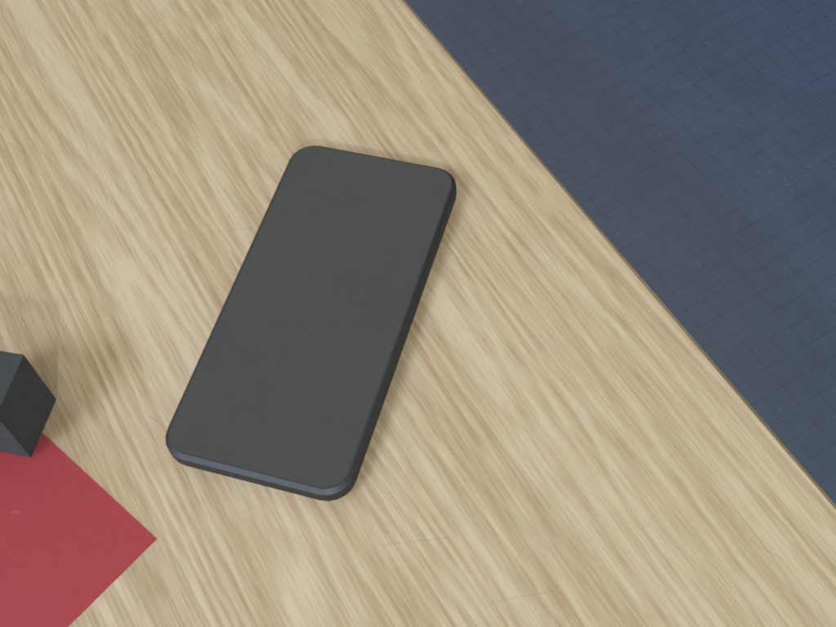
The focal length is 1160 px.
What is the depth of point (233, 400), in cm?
40.8
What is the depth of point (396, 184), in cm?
45.3
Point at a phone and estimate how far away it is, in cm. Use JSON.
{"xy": [314, 324], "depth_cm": 42.2}
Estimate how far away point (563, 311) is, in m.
0.426
